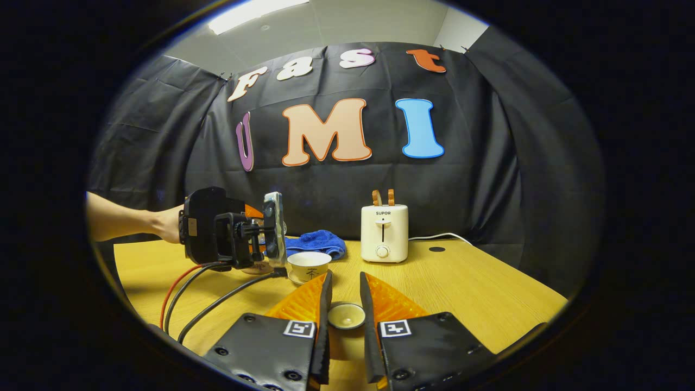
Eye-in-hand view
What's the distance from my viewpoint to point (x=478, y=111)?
0.501 metres
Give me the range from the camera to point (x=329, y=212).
0.711 metres
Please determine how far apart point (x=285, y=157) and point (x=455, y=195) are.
0.725 metres
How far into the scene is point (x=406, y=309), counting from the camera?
0.079 metres
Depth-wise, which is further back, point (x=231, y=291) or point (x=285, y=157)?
point (x=285, y=157)
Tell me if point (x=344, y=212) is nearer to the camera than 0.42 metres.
no
